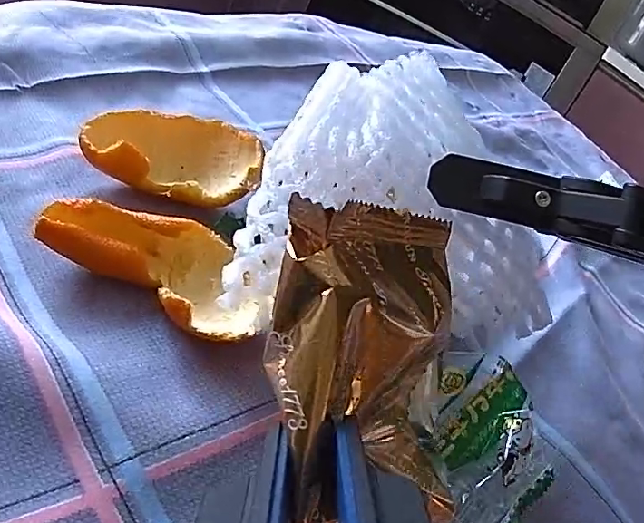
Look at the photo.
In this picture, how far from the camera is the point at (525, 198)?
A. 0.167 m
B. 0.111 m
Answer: A
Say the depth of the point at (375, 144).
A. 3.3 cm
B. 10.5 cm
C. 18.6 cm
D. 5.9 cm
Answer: C
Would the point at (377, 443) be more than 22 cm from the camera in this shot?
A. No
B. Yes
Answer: A
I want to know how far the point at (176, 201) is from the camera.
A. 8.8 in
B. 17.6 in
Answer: A
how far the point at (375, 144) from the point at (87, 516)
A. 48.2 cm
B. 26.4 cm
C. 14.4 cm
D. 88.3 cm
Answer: C
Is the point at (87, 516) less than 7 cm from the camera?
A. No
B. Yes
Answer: A
